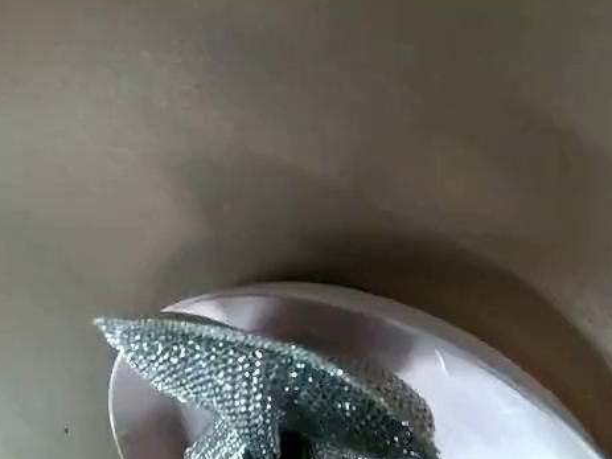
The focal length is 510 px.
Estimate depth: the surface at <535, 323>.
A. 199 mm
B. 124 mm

B

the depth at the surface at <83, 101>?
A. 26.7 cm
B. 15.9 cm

B

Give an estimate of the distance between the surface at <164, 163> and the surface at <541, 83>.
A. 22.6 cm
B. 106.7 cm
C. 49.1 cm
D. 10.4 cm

D

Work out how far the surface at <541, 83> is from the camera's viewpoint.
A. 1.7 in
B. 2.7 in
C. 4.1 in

C

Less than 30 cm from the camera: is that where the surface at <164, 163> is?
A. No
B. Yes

B

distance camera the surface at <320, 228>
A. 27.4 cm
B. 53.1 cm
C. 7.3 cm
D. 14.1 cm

D

